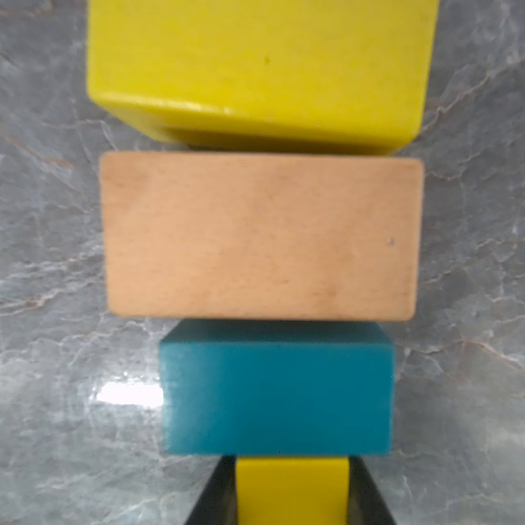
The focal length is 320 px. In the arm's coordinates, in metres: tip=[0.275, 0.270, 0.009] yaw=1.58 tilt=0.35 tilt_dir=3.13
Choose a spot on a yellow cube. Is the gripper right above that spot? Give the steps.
Yellow cube: at (293, 492)
Spot straight below the gripper: (289, 461)
Error right in the image ~ 0.001 m
Error up in the image ~ 0.008 m, ignoring height (the point only appears below the landing spot because of the viewpoint)
Image right, in the arm's axes = (cos(yaw), sin(yaw)) = (cos(1.58), sin(1.58)) = (-0.009, 1.000)
Image up, in the arm's axes = (-sin(yaw), cos(yaw)) = (-1.000, -0.009)
Move = error right * image right + error up * image up = 0.001 * (-0.009, 1.000) + 0.008 * (-1.000, -0.009) = (-0.008, 0.001) m
Target = tip + move = (0.275, 0.270) + (-0.008, 0.001) = (0.267, 0.271) m
Length of the move = sqrt((-0.008)**2 + 0.001**2) = 0.008 m
Lined up (within 0.02 m)? 0.008 < 0.02, so yes
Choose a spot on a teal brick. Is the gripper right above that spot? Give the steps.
Teal brick: at (271, 387)
Spot straight below the gripper: (289, 461)
Error right in the image ~ -0.004 m
Error up in the image ~ 0.032 m
Image right, in the arm's axes = (cos(yaw), sin(yaw)) = (cos(1.58), sin(1.58)) = (-0.009, 1.000)
Image up, in the arm's axes = (-sin(yaw), cos(yaw)) = (-1.000, -0.009)
Move = error right * image right + error up * image up = -0.004 * (-0.009, 1.000) + 0.032 * (-1.000, -0.009) = (-0.032, -0.004) m
Target = tip + move = (0.275, 0.270) + (-0.032, -0.004) = (0.243, 0.266) m
Length of the move = sqrt((-0.032)**2 + (-0.004)**2) = 0.032 m
Lined up (within 0.02 m)? 0.032 >= 0.02, so no
